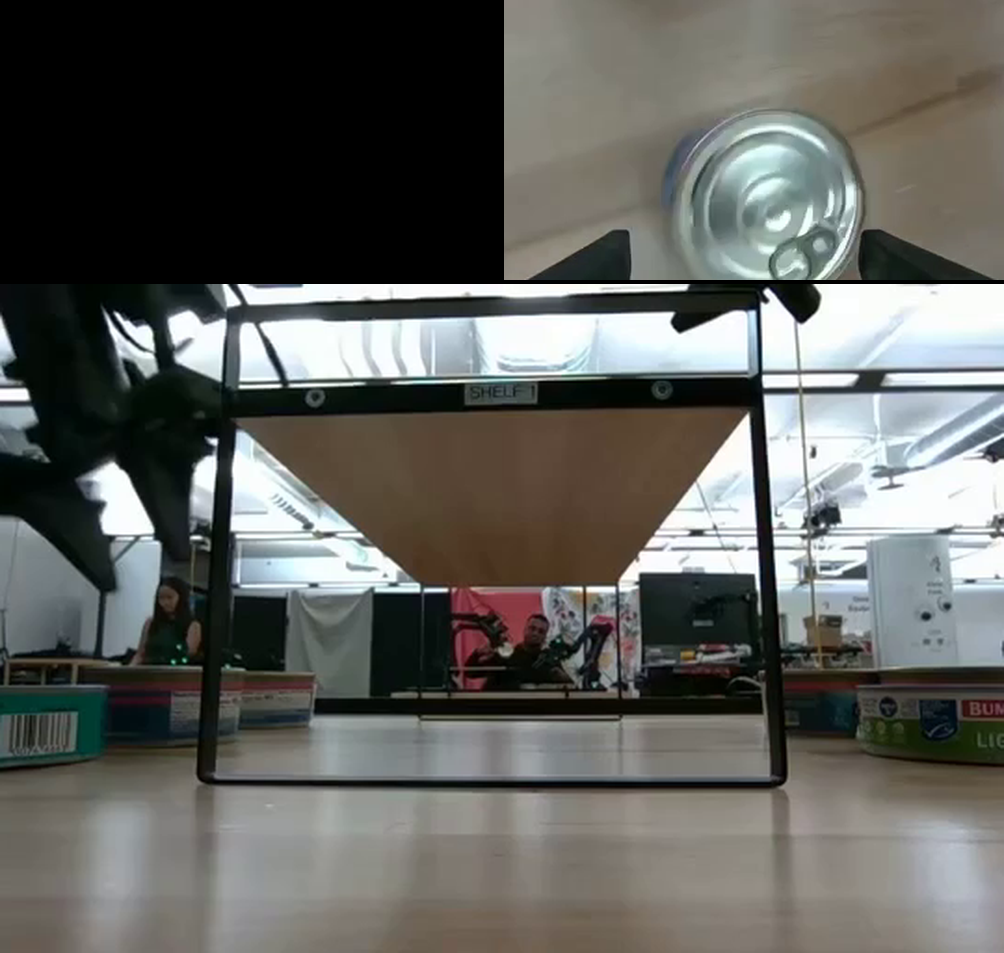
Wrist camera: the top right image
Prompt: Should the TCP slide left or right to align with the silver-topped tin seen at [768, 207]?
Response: right

